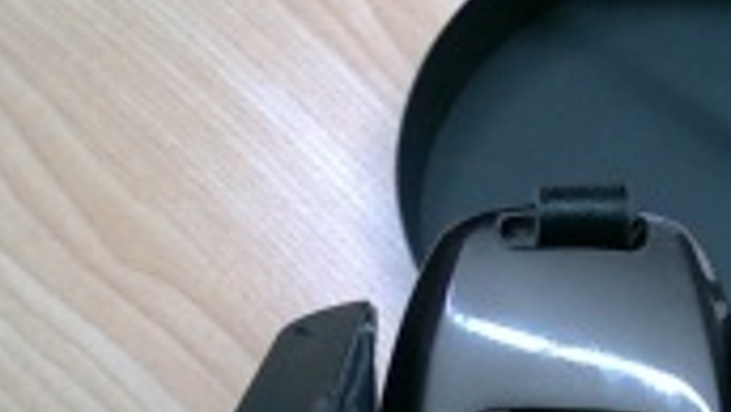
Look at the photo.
How far do you reckon the surface at (193, 61) is from the surface at (133, 239)? In mm, please. Digits only. -> 62
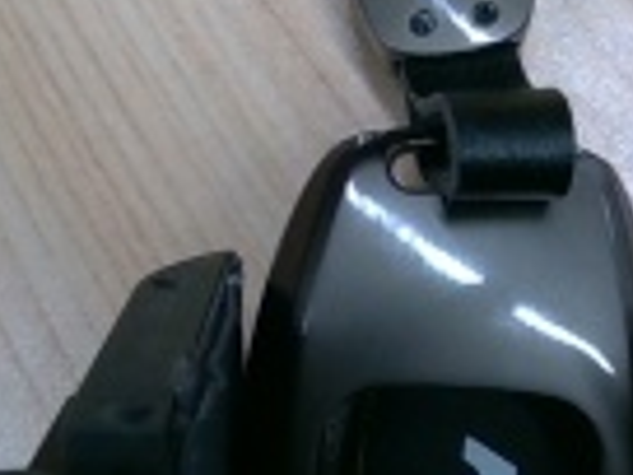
How far do you reckon the surface at (58, 458) is from the surface at (30, 114)? In mm, please. Digits only. -> 61
